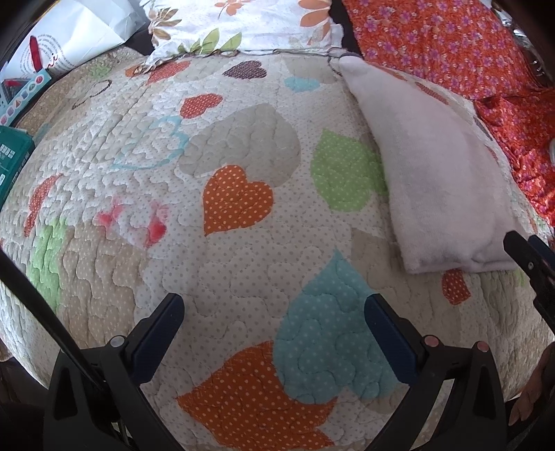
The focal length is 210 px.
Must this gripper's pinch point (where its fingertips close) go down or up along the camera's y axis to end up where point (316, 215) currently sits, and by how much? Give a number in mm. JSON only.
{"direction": "up", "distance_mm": 47}

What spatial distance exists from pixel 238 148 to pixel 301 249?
11.3 cm

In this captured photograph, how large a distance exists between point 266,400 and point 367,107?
0.27 meters

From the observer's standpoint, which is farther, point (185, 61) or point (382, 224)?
point (185, 61)

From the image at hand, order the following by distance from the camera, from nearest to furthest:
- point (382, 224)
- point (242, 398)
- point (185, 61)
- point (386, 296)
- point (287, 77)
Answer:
point (242, 398) < point (386, 296) < point (382, 224) < point (287, 77) < point (185, 61)

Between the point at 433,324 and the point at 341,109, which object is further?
the point at 341,109

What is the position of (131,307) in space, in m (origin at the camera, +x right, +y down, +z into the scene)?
(-0.095, 0.050, 0.113)

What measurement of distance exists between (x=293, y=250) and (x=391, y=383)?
11.4cm

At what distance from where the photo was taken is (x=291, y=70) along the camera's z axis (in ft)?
0.91

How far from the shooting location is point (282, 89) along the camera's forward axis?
0.802 ft

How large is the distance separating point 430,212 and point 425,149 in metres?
0.05

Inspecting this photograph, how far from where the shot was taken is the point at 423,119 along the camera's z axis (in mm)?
136

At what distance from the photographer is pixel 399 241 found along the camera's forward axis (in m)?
0.13

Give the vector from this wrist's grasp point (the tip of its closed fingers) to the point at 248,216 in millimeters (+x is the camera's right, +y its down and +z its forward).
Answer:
(-18, -46, 20)

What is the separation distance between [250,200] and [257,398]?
135 mm

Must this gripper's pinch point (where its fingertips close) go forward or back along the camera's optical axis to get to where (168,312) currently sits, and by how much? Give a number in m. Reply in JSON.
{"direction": "back", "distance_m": 0.040}

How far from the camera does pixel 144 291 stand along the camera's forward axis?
119 mm

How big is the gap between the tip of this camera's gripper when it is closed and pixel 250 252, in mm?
28

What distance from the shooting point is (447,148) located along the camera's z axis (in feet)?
0.41

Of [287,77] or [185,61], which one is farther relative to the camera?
[185,61]

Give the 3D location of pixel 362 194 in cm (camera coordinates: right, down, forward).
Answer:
(7.1, -3.1, 16.1)

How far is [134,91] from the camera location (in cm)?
25.0

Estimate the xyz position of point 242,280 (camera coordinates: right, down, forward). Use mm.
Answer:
(-20, 29, 129)

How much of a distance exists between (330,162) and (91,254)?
8.58 inches

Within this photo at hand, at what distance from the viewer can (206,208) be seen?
0.15 meters

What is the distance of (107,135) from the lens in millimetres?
201

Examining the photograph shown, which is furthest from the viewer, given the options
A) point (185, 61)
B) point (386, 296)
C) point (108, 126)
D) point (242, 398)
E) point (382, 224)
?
point (185, 61)
